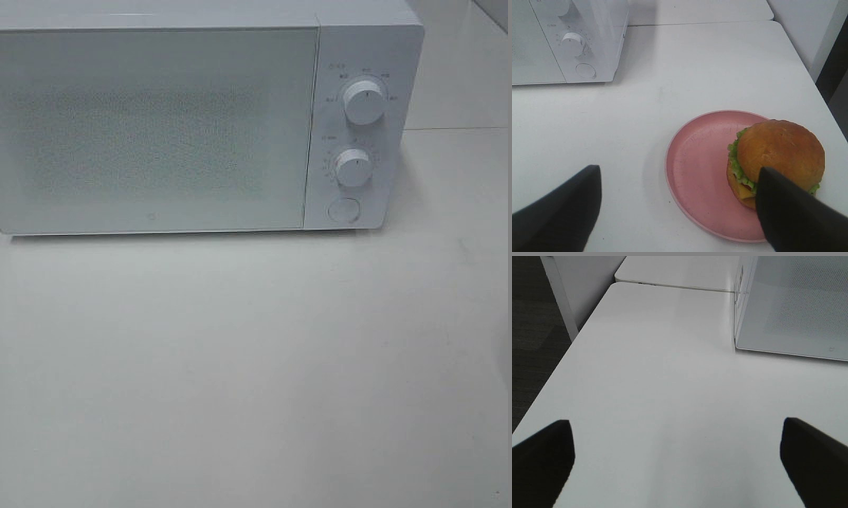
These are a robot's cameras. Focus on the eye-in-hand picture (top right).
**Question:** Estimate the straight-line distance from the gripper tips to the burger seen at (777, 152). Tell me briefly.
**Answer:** 0.19 m, roughly.

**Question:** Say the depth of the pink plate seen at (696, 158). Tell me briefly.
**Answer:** 0.40 m from the camera.

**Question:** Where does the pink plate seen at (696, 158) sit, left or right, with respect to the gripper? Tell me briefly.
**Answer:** Hmm, right.

